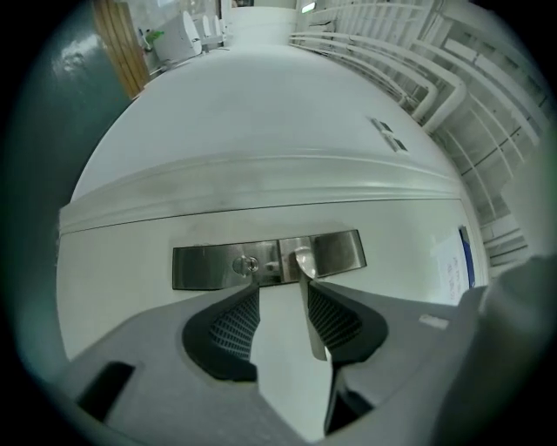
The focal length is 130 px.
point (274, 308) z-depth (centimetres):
18
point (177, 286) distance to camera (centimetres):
18
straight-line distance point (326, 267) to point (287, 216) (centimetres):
11
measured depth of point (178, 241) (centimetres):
22
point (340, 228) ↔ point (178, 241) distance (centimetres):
31
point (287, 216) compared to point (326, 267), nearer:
point (326, 267)
